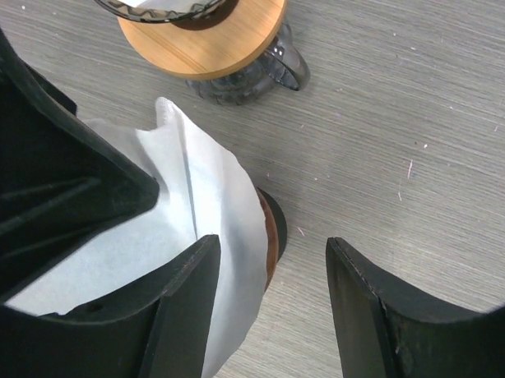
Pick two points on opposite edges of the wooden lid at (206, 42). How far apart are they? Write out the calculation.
True size ~ 9.6 cm
Opposite edges: (137, 52), (277, 32)
Size in pixels = sqrt((277 - 137)**2 + (52 - 32)**2) = 141 px
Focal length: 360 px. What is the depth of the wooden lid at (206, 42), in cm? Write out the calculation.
Depth = focal length * true size / size in pixels = 360 * 9.6 / 141 = 24.5 cm
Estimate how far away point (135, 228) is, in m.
0.145
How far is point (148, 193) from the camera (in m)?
0.136
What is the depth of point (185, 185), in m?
0.138
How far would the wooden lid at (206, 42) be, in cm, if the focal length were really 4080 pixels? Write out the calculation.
Depth = focal length * true size / size in pixels = 4080 * 9.6 / 141 = 277.8 cm
